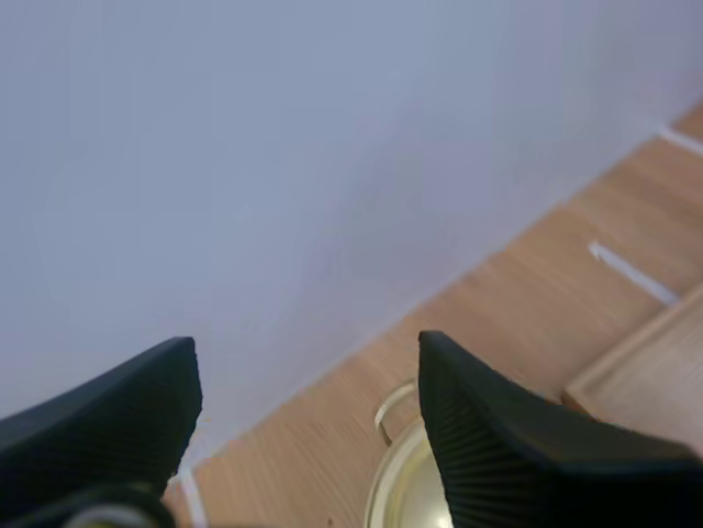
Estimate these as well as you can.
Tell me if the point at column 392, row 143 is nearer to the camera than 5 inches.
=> No
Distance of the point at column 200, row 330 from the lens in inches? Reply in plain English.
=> The point at column 200, row 330 sits 12.0 inches from the camera.
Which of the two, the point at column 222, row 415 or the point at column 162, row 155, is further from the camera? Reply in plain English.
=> Given the point at column 222, row 415 and the point at column 162, row 155, the farther one from the lens is the point at column 222, row 415.
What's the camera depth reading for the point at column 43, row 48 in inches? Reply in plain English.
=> The z-distance from the camera to the point at column 43, row 48 is 6.4 inches.
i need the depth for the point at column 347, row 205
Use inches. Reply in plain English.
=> The point at column 347, row 205 is at a depth of 11.9 inches.
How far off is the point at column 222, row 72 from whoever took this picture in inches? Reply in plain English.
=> Relative to the camera, the point at column 222, row 72 sits at a depth of 8.0 inches.
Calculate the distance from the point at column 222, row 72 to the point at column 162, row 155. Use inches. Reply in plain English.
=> Taking depth into account, the point at column 222, row 72 and the point at column 162, row 155 are 2.0 inches apart.
